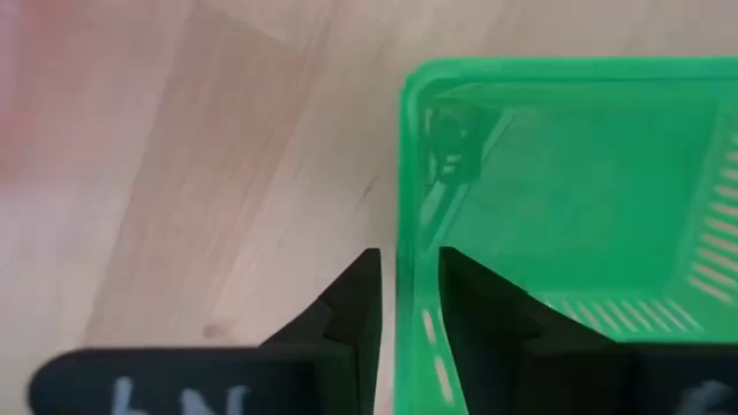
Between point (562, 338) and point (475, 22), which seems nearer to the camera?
point (562, 338)

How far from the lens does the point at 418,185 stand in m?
0.144

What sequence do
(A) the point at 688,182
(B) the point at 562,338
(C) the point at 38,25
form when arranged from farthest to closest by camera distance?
(A) the point at 688,182 → (C) the point at 38,25 → (B) the point at 562,338

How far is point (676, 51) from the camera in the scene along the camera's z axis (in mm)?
138

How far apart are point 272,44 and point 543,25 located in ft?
0.318

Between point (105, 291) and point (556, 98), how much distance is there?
0.652ft

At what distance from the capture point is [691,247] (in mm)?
155

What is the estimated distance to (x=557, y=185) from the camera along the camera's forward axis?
147 mm

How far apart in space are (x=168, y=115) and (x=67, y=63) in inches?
1.43

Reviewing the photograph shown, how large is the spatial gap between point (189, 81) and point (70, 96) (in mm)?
43

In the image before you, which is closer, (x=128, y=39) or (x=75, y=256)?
(x=128, y=39)

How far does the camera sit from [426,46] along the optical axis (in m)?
0.132

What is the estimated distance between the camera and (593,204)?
0.492ft

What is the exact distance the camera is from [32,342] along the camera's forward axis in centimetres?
16.4

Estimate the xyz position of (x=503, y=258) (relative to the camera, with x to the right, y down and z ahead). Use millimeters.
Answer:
(57, 22, 155)

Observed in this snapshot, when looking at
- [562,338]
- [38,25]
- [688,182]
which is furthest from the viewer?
[688,182]

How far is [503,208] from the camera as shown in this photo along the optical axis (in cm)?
14.9

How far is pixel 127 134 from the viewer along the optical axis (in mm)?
137

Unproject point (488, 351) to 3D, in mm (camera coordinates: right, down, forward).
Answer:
(23, 28, 71)

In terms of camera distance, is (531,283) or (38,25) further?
(531,283)

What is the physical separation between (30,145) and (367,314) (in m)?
0.147

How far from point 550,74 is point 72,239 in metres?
0.197

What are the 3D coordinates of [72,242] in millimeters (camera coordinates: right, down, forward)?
(-120, 15, 149)
